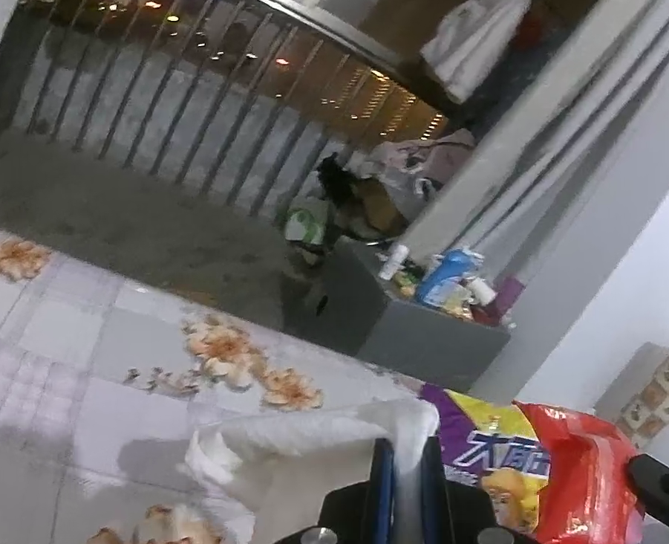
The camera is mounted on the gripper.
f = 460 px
<question>Depth estimate for the point at x=456, y=167, please.</question>
<answer>166 centimetres.</answer>
<question>Say the depth of the white tissue located at x=288, y=455.</question>
<answer>Around 14 centimetres.</answer>
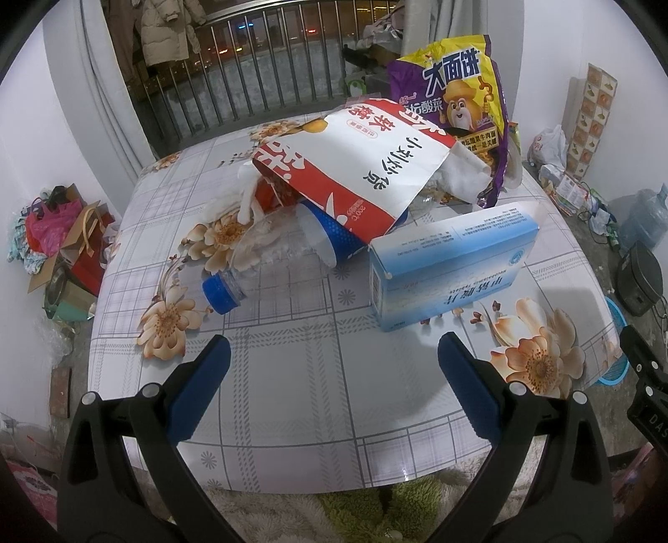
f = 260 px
<question>Depth estimate for the purple-and-yellow snack bag located at x=459, y=100, please.</question>
<answer>22 centimetres.</answer>
<question>Say the depth of the blue paper cup located at x=330, y=236.</question>
<answer>Around 18 centimetres.</answer>
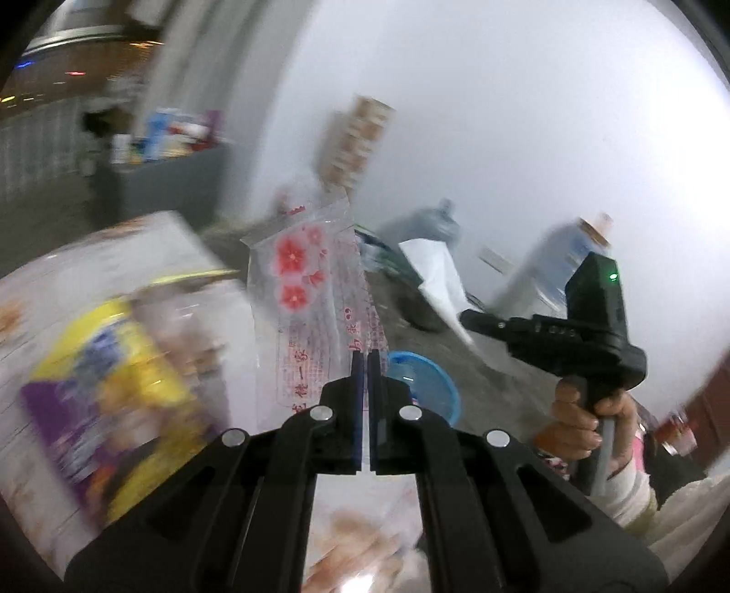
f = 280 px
<question>Depth estimate for the point at x=298, y=62, please.</question>
<answer>89 centimetres.</answer>
<question>Say the depth of the point at x=457, y=58.</question>
<answer>Around 105 centimetres.</answer>
